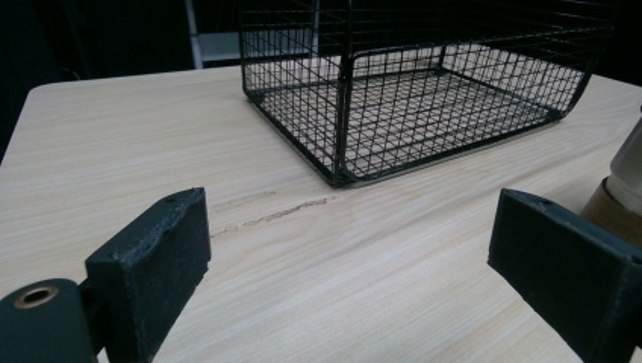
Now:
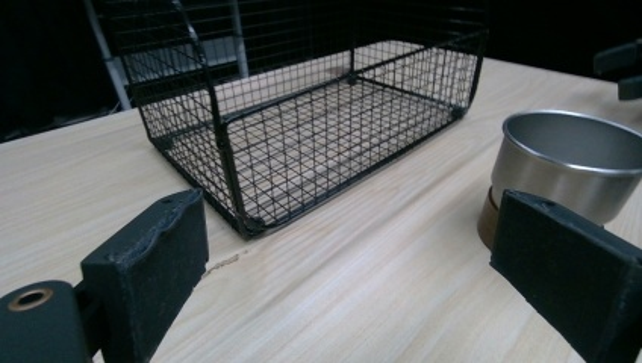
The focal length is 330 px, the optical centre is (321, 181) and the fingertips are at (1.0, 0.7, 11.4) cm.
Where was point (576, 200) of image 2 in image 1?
out of view
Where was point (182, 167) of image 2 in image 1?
[274, 117]
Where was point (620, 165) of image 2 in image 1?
out of view
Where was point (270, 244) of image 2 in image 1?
[357, 195]
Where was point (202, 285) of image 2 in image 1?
[290, 218]
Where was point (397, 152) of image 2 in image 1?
[489, 138]
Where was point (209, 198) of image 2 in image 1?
[301, 147]
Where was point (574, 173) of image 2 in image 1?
out of view
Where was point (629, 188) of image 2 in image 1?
out of view
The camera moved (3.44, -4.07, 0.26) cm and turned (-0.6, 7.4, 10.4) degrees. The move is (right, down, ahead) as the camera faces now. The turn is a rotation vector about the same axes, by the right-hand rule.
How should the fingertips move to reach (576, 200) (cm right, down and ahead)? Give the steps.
Same point in image 1: out of view, so can't triangulate
Estimated depth ≈ 17.5 cm
Right of the camera ≈ 13.7 cm
Down from the camera ≈ 1.0 cm
From the fingertips = (right, down, depth) − fingertips = (13.7, 1.0, 17.5) − (1.0, 0.7, 11.4) = (12.7, 0.3, 6.1) cm
Between the fingers? no
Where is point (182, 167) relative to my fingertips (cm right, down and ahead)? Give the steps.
Same point in image 1: (274, 117)
Lens distortion: small
Corrected for the turn = (274, 117) rotated by (0.6, -7.4, -10.4) degrees = (218, 125)
Parallax in y = 125 − 167 = -42 px
Pixels from centre = 125 − 181 = -56 px
Depth = (focal length × move down − pixels from centre × move ahead) ÷ parallax = (330 × (-4.07) − (-56) × 0.26) ÷ (-42) = (-1343.1 − (-14.56)) ÷ (-42) = -1328.54 ÷ (-42) = 31.6 cm
Right of the camera = (x − centre x) × depth ÷ focal length = (182 − 321) × 31.6 ÷ 330 = -13.3 cm
Down from the camera = (y − centre y) × depth ÷ focal length = (167 − 181) × 31.6 ÷ 330 = -1.3 cm
From the fingertips = (right, down, depth) − fingertips = (-13.3, -1.3, 31.6) − (1.0, 0.7, 11.4) = (-14.3, -2.0, 20.2) cm
Between the fingers? no
